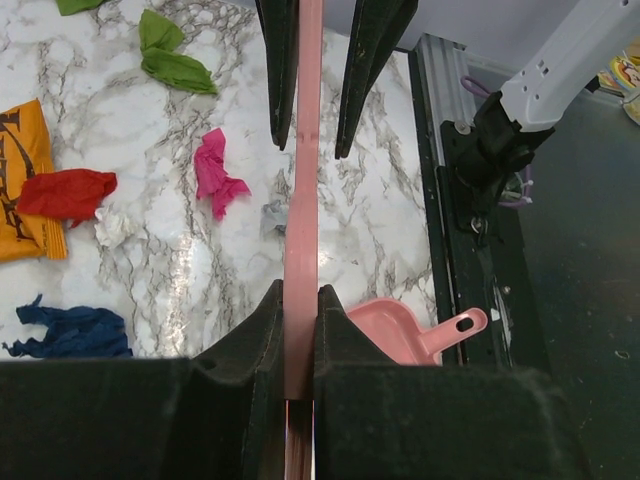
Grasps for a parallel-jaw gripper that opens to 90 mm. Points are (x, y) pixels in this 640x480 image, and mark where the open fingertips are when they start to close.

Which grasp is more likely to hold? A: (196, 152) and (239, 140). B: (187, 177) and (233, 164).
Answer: B

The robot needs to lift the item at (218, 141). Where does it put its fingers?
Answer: [[187, 176], [232, 165]]

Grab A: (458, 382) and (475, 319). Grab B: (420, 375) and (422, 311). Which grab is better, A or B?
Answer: B

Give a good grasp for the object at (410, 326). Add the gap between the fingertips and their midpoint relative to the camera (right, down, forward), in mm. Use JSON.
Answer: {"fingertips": [[402, 334], [457, 306]], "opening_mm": 90, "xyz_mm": [130, 90, 469]}

